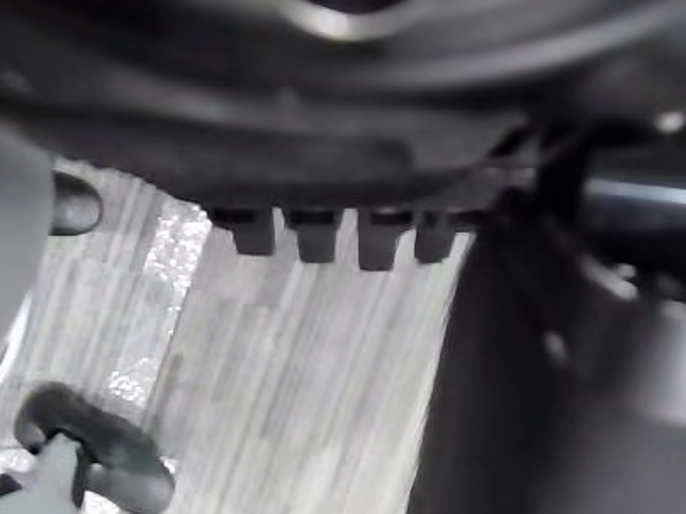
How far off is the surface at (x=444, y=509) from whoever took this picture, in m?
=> 0.062 meters.
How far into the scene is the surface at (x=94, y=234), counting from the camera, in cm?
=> The surface at (x=94, y=234) sits about 57.9 centimeters away.
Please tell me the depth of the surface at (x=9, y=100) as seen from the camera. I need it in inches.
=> The depth is 2.1 inches.
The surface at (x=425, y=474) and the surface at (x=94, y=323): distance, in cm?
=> The distance is about 61.1 centimeters.
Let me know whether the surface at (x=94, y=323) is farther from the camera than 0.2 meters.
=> Yes
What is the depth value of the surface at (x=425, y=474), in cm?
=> That's 6.9 centimeters.
